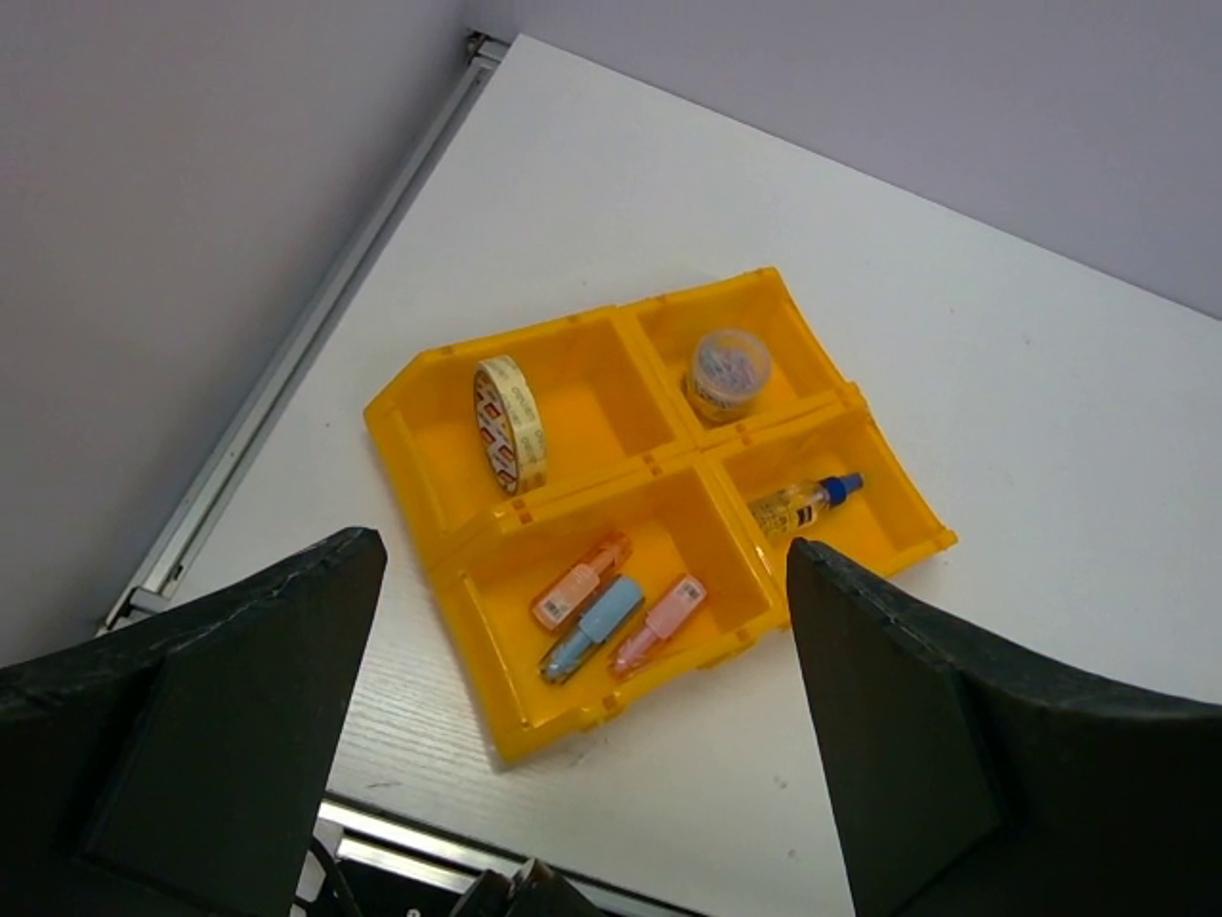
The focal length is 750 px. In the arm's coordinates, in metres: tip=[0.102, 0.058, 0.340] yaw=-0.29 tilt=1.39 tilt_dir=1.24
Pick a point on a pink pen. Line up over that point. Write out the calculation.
Pink pen: pixel (676, 606)
Spot straight below the gripper: (462, 764)
Offset right in the image ~ 0.127 m
Offset up in the image ~ 0.099 m
Image right, in the arm's axes = (cos(yaw), sin(yaw)) = (cos(-0.29), sin(-0.29)) = (0.958, -0.286)
Image up, in the arm's axes = (-sin(yaw), cos(yaw)) = (0.286, 0.958)
Move = offset right * image right + offset up * image up = 0.127 * (0.958, -0.286) + 0.099 * (0.286, 0.958) = (0.150, 0.059) m
Target = tip + move = (0.102, 0.058) + (0.150, 0.059) = (0.252, 0.117) m
Distance to move = sqrt(0.150**2 + 0.059**2) = 0.161 m
Lined up already (within 0.02 m)? 0.161 >= 0.02, so no
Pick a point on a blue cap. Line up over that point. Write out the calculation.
Blue cap: pixel (837, 488)
Spot straight below the gripper: (462, 764)
Offset right in the image ~ 0.250 m
Offset up in the image ~ 0.196 m
Image right, in the arm's axes = (cos(yaw), sin(yaw)) = (cos(-0.29), sin(-0.29)) = (0.958, -0.286)
Image up, in the arm's axes = (-sin(yaw), cos(yaw)) = (0.286, 0.958)
Move = offset right * image right + offset up * image up = 0.250 * (0.958, -0.286) + 0.196 * (0.286, 0.958) = (0.296, 0.116) m
Target = tip + move = (0.102, 0.058) + (0.296, 0.116) = (0.398, 0.174) m
Distance to move = sqrt(0.296**2 + 0.116**2) = 0.318 m
Lined up already (within 0.02 m)? 0.318 >= 0.02, so no
